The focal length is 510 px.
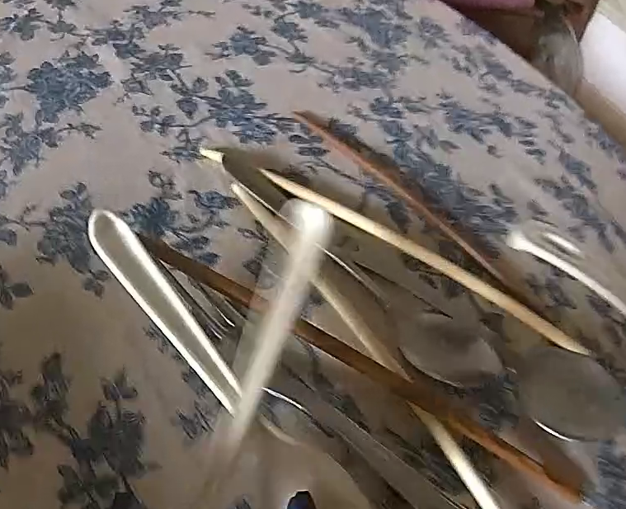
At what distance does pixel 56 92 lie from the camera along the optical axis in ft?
0.819

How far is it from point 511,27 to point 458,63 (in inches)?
31.78

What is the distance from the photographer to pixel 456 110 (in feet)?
1.004

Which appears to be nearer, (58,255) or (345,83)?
(58,255)

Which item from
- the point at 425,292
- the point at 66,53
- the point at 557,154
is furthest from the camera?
the point at 557,154

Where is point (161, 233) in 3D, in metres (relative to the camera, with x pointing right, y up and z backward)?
(-0.060, 0.009, -0.198)

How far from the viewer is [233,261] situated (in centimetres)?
19.6

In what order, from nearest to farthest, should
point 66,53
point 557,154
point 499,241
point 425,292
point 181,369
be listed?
point 181,369 < point 425,292 < point 499,241 < point 66,53 < point 557,154

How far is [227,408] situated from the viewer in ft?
0.516

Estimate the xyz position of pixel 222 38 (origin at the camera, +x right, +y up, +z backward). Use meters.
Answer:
(-0.052, 0.144, -0.310)

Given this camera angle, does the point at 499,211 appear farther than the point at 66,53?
No

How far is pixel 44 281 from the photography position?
6.83 inches

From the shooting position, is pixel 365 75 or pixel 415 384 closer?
pixel 415 384

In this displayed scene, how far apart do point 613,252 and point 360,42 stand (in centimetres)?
21.1

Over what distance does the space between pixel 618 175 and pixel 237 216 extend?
0.933 feet

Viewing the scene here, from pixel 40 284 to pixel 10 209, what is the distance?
4.7 centimetres

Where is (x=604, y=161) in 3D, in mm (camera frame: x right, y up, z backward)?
(217, 81, -329)

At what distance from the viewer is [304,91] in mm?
282

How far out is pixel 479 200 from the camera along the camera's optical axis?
10.00 inches

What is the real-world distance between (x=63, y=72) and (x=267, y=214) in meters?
0.166

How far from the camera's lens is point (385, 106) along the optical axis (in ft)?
0.941

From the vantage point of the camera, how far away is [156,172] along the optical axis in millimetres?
219

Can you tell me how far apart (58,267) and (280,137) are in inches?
4.90
